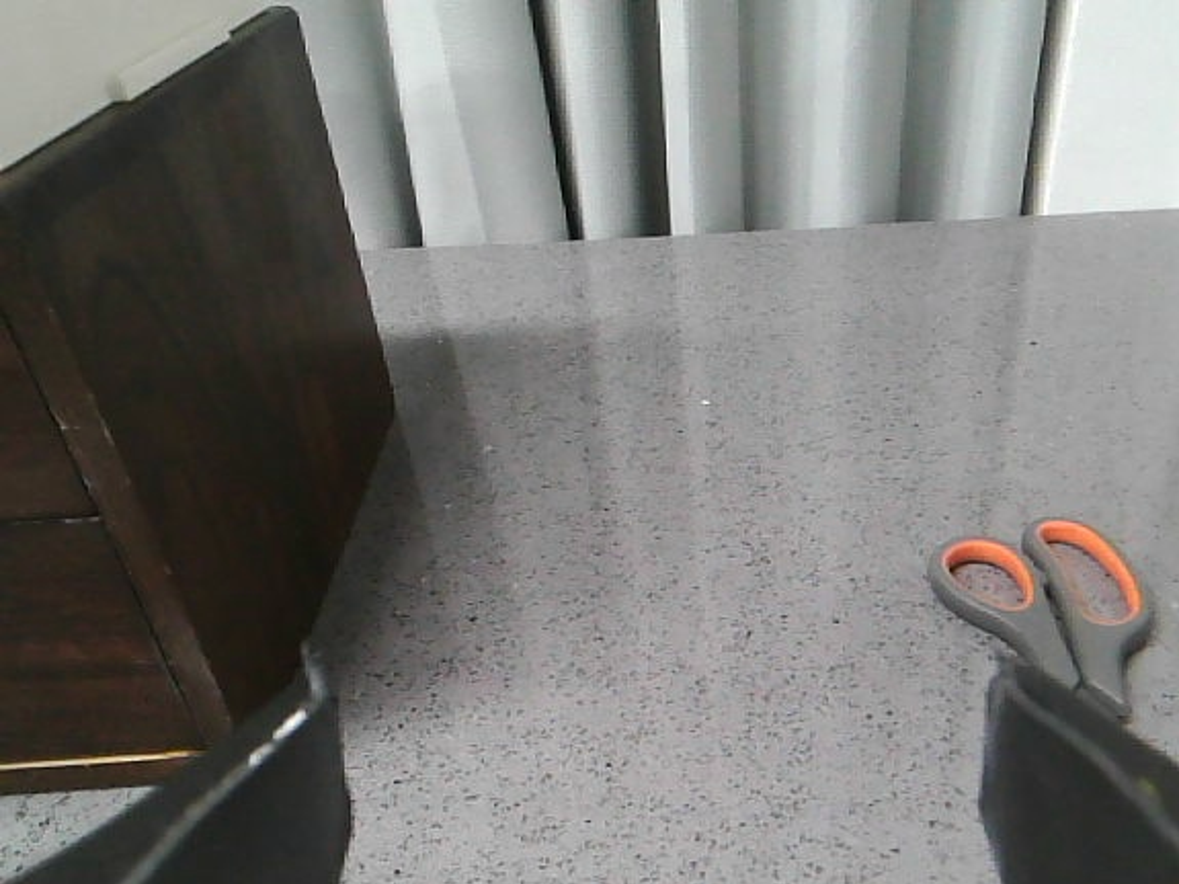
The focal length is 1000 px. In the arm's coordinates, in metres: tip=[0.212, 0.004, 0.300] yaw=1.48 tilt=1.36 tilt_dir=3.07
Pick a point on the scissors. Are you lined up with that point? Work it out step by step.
Scissors: pixel (1081, 647)
Going straight down, the gripper lands: below the image
Offset right in the image ≈ 0.135 m
Offset up in the image ≈ 0.186 m
Image right, in the arm's axes = (cos(yaw), sin(yaw)) = (cos(1.48), sin(1.48)) = (0.091, 0.996)
Image up, in the arm's axes = (-sin(yaw), cos(yaw)) = (-0.996, 0.091)
Move = offset right · image right + offset up · image up = 0.135 · (0.091, 0.996) + 0.186 · (-0.996, 0.091) = (-0.173, 0.151) m
New position = tip + move = (0.212, 0.004) + (-0.173, 0.151) = (0.039, 0.155) m
Distance to move = √((-0.173)² + 0.151²) = 0.230 m
Lined up (within 0.02 m)? 0.230 ≥ 0.02, so no
